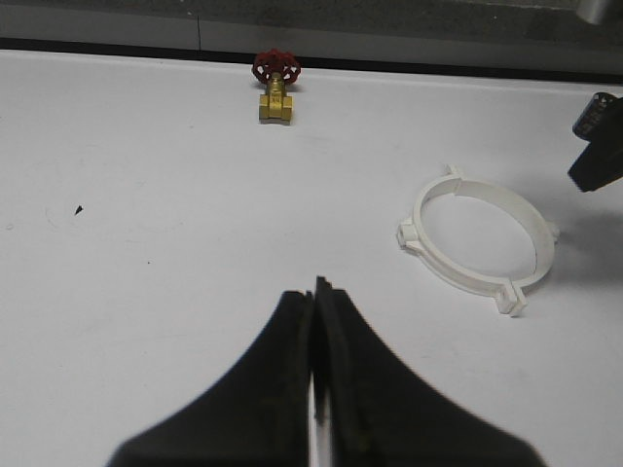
### Quick one: depth of the spot at (x=75, y=84)?
20.2 inches

### How far is the spot at (x=567, y=137) from me, looking through this camera?
21.3 inches

### which one is more distant the spot at (x=223, y=415) or the spot at (x=206, y=131)
The spot at (x=206, y=131)

### Checking: how far is the spot at (x=567, y=137) from the spot at (x=223, y=415)?
22.5 inches

### Compute the depth of the spot at (x=7, y=220) in camera coordinates.
15.5 inches

### Roughly how far is the spot at (x=7, y=220) from the spot at (x=206, y=131) in the actual scene?
7.6 inches

